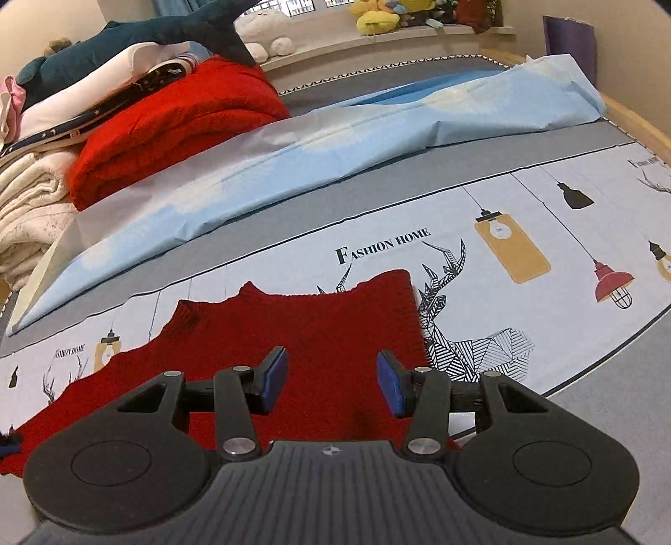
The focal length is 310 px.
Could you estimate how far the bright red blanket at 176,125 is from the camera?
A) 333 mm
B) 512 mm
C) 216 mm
B) 512 mm
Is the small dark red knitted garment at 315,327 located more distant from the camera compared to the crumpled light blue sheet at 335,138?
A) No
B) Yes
A) No
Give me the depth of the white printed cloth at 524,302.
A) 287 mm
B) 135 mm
A) 287 mm
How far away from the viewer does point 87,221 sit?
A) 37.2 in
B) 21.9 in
B) 21.9 in
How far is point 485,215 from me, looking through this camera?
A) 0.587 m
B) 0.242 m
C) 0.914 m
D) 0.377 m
D) 0.377 m
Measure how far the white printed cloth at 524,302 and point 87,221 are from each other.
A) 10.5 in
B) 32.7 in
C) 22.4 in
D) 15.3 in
B) 32.7 in
